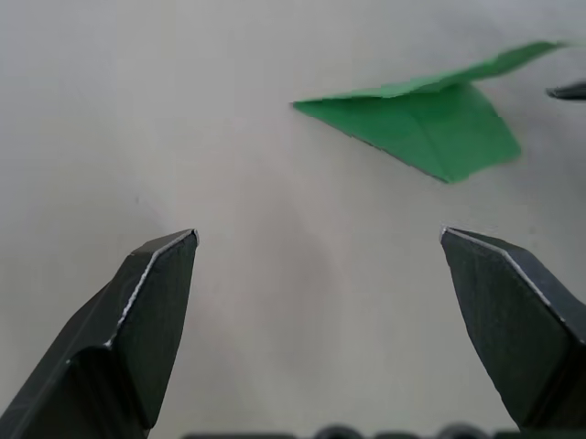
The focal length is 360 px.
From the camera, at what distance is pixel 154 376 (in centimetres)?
6.9

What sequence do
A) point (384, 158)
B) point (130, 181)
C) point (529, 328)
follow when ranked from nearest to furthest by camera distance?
point (529, 328) → point (130, 181) → point (384, 158)

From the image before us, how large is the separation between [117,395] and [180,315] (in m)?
0.026

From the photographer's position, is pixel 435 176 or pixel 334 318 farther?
pixel 435 176

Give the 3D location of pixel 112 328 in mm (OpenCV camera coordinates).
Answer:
(-30, 18, 58)

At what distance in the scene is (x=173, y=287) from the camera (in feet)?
0.264

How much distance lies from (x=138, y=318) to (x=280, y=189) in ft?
0.408

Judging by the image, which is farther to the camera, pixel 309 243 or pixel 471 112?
pixel 471 112

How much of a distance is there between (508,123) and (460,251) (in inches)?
8.60

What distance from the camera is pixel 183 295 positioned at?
89 millimetres

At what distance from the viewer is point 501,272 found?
0.237 feet

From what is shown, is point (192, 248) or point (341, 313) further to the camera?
point (341, 313)

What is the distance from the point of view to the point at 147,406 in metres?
0.066

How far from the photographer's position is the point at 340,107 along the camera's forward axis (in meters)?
0.217

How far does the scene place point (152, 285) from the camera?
0.069 metres

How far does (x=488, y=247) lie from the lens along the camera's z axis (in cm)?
7.8

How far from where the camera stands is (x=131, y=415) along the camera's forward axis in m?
0.064

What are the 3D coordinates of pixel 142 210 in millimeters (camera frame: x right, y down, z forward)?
(-64, -3, 153)

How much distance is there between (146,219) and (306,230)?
2.86 inches

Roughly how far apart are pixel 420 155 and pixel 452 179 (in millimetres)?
25

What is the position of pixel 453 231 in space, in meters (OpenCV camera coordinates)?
(0.043, 0.003, 0.096)

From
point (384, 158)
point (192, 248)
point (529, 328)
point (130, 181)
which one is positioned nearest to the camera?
point (529, 328)
